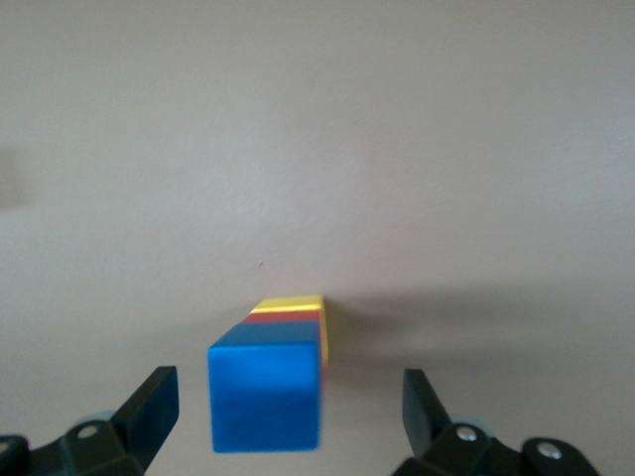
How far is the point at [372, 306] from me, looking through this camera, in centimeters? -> 31.7
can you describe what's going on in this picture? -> a few colored blocks are lined up one behind another on a plain, pale surface, with a blue one closest to the camera. two black gripper fingers sit open on either side near the bottom. soft shadows stretch off to the right of the blocks.
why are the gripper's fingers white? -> they're actually black
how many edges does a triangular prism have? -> a triangular prism has nine edges.
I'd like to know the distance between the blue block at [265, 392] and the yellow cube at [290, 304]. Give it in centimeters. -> 12.9
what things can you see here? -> there's a blue block, a red block, a yellow block and two black gripper fingers on a plain pale background.
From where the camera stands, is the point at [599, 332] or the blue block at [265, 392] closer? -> blue block at [265, 392]
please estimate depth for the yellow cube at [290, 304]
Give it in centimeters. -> 29.4
